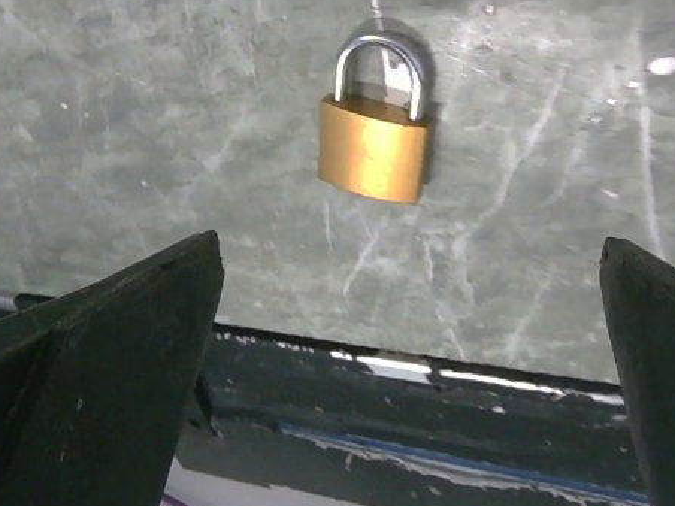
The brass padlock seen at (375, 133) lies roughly 0.07 m from the fingertips.
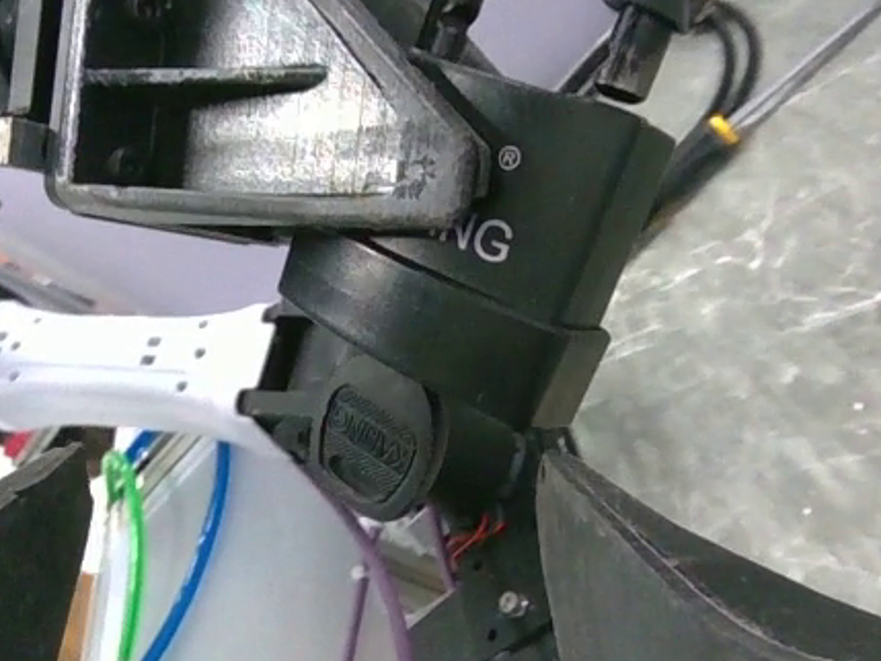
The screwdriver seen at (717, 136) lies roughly 0.37 m from the fingertips.
